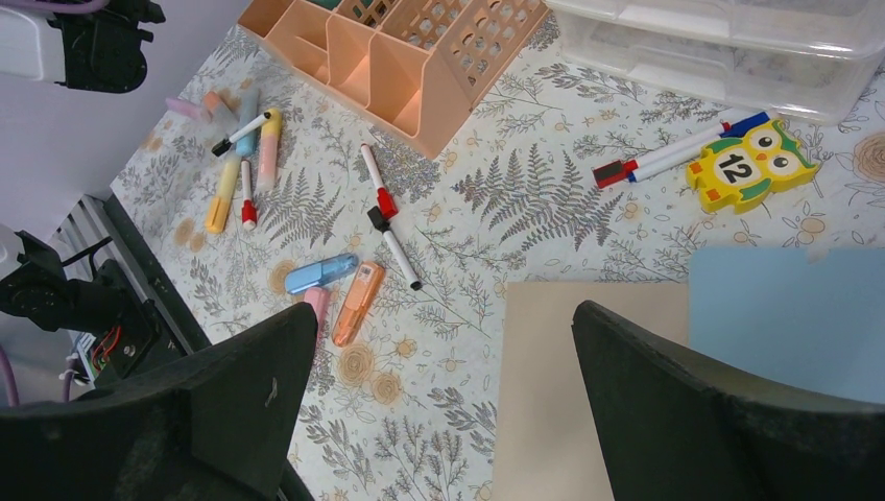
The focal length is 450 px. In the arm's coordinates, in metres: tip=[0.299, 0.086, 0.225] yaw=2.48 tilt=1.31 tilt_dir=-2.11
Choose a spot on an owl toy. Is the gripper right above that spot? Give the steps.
Owl toy: at (750, 166)
Where the gripper would land: (570, 385)
Gap right in the picture ~ 0.143 m
Gap up in the picture ~ 0.140 m
Picture right, in the arm's axes = (cos(yaw), sin(yaw)) = (cos(2.48), sin(2.48)) = (-0.789, 0.614)
Picture up, in the arm's axes = (-sin(yaw), cos(yaw)) = (-0.614, -0.789)
Move = gap right * picture right + gap up * picture up = 0.143 * (-0.789, 0.614) + 0.140 * (-0.614, -0.789) = (-0.199, -0.023) m
New position = tip + move = (0.299, 0.086) + (-0.199, -0.023) = (0.100, 0.063) m
Distance to move = sqrt((-0.199)**2 + (-0.023)**2) = 0.200 m
Lined up (within 0.02 m)? 0.200 >= 0.02, so no
